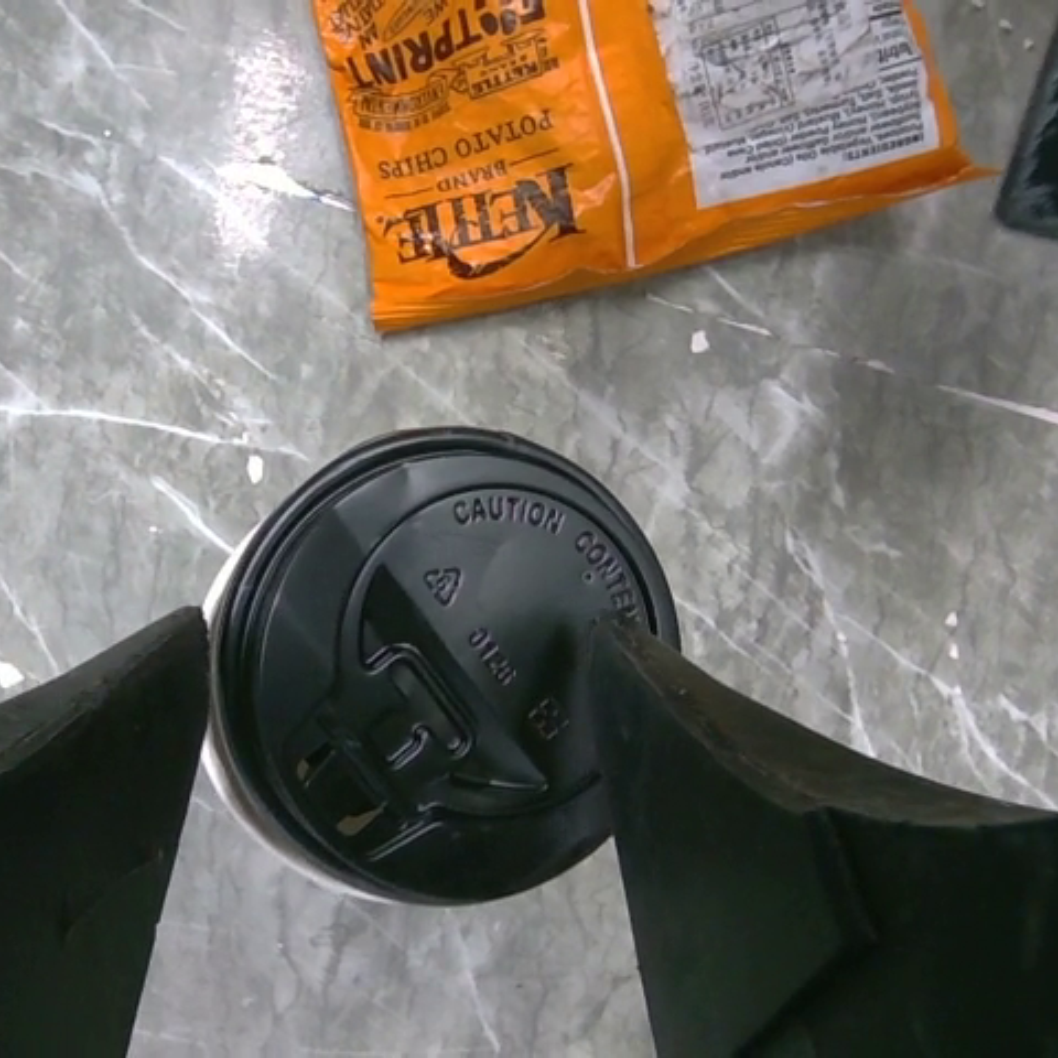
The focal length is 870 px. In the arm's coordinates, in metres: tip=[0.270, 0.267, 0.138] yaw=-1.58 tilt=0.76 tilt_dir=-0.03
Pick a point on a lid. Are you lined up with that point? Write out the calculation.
Lid: pixel (406, 616)
Spot straight below the gripper: (396, 626)
Offset right in the picture: about 0.002 m
Offset up in the picture: about 0.002 m
Picture right, in the arm's axes = (cos(yaw), sin(yaw)) = (cos(-1.58), sin(-1.58)) = (-0.009, -1.000)
Picture up, in the arm's axes = (-sin(yaw), cos(yaw)) = (1.000, -0.009)
Move = offset right * picture right + offset up * picture up = 0.002 * (-0.009, -1.000) + 0.002 * (1.000, -0.009) = (0.002, -0.002) m
Goal = tip + move = (0.270, 0.267) + (0.002, -0.002) = (0.272, 0.265) m
Length of the move = sqrt(0.002^2 + (-0.002)^2) = 0.003 m
Lined up (within 0.02 m)? 0.003 < 0.02, so yes
